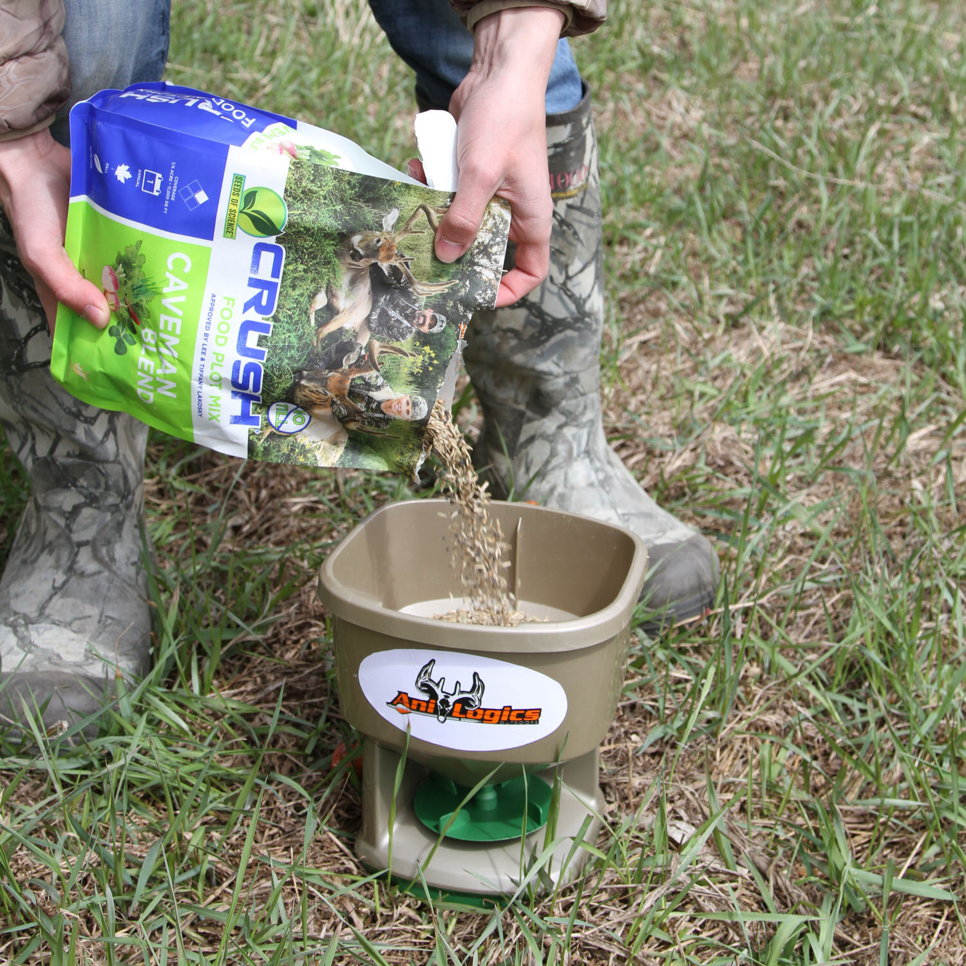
Question: width check, the tan spreader hopper vs 0.1 m: is it wider
Yes or no?
Answer: Yes.

Question: Which one is physically bigger: the camouflage rubber boot located at <566, 389>, or the white oval decal?
Answer: The camouflage rubber boot.

Question: Check whether the width of the seed bag is under 0.13 m. Yes or no?
Answer: No.

